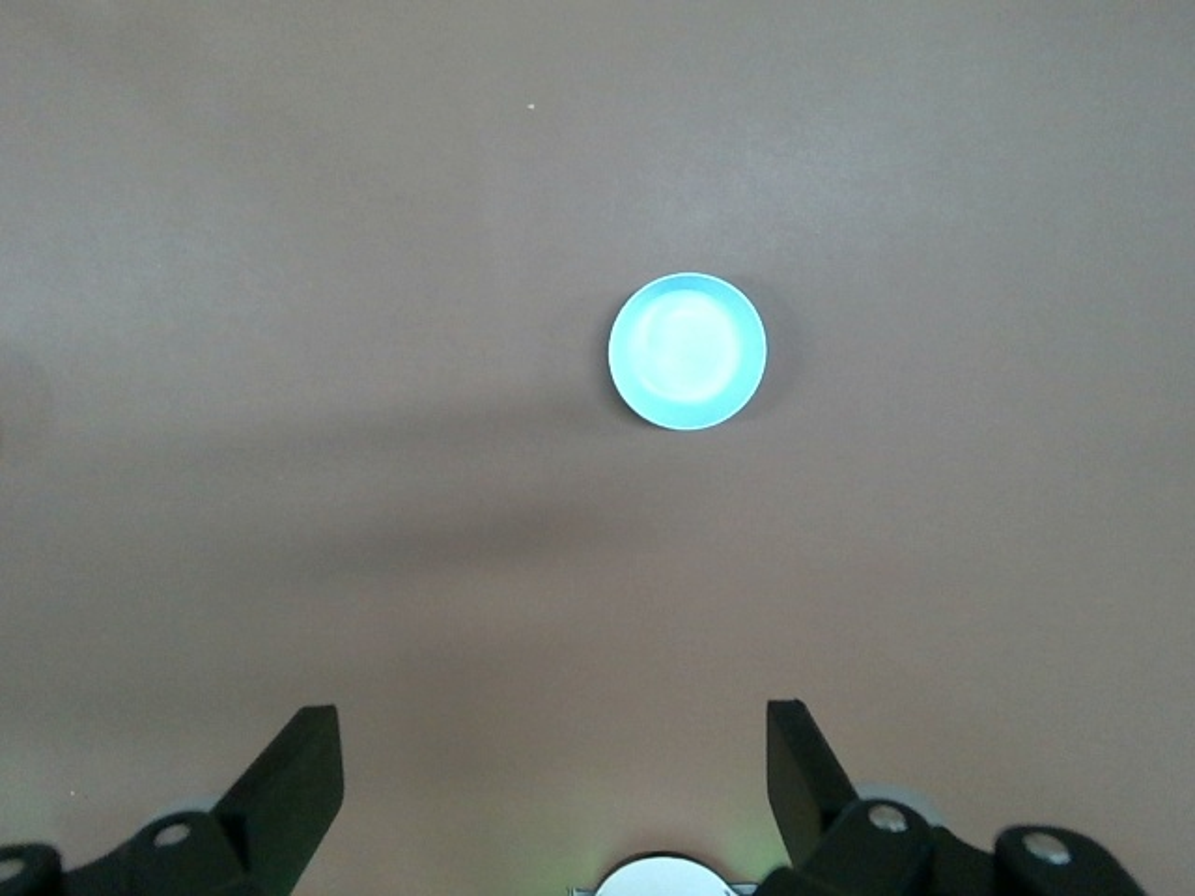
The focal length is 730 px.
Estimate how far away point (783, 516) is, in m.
0.622
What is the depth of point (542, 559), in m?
0.646
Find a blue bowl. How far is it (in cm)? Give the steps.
Position in the image: (689, 353)
Opposite edges: (607, 351), (766, 351)
Apparent size = 766 - 607 = 159 px
Physical size ≈ 12.6 cm
Distance from the camera = focal length × physical size / apparent size = 730 × 12.6 / 159 = 57.8 cm
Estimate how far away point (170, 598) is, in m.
0.681
